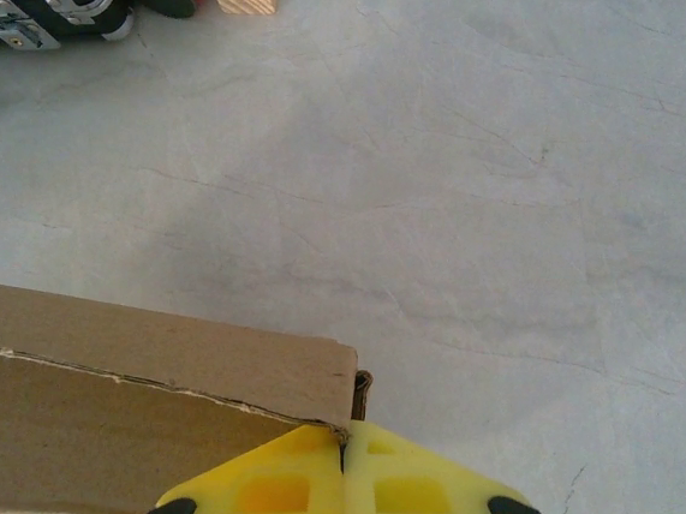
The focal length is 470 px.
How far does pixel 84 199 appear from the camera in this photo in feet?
0.837

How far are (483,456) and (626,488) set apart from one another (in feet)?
0.217

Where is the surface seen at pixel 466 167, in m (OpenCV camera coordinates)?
(0.063, -0.045, 0.241)

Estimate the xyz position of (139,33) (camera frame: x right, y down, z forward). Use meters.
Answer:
(-0.114, -0.126, 0.264)

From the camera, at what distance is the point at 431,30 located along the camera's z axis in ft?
0.825

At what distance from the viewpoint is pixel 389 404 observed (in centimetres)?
23.0

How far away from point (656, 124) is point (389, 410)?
19.4cm

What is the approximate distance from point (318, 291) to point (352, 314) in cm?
2.1

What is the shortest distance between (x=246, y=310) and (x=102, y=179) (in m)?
0.109

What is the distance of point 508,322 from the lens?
23.1cm

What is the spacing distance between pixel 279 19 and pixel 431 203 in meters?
0.131

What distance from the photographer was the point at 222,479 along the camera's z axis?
2.69 inches

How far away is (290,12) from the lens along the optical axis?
0.259m

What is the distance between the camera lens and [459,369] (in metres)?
0.230

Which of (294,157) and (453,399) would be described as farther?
(294,157)

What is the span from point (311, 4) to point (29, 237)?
0.658ft

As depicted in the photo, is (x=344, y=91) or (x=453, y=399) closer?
(x=453, y=399)

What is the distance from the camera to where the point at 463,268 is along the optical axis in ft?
0.773

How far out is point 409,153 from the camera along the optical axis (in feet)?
0.803

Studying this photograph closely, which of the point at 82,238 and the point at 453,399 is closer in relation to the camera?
the point at 453,399

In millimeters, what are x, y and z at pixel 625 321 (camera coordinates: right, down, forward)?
(135, 31, 227)
